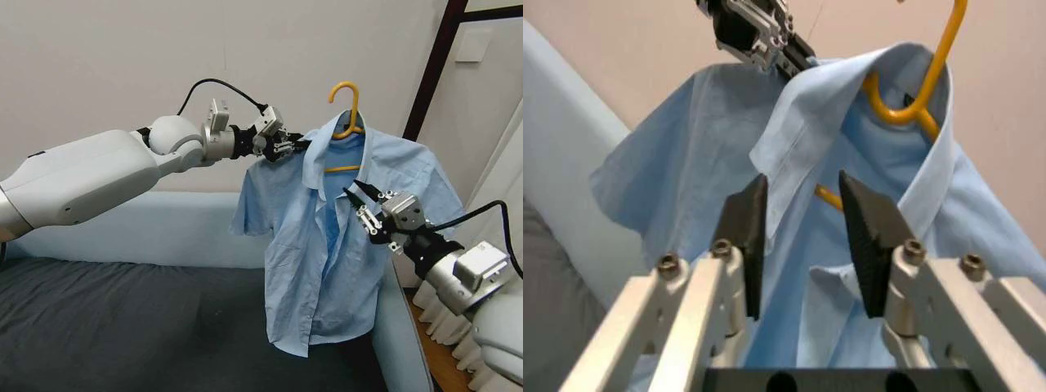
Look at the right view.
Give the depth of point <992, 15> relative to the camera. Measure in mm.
Roughly 545 mm from the viewpoint.

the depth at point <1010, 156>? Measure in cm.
58.6 cm or so.

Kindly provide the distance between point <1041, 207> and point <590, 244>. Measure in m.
Just about 1.288 m.

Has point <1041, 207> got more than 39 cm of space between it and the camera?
yes

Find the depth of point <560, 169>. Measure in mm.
Maybe 937 mm.

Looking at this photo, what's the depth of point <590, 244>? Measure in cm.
91.7 cm or so.

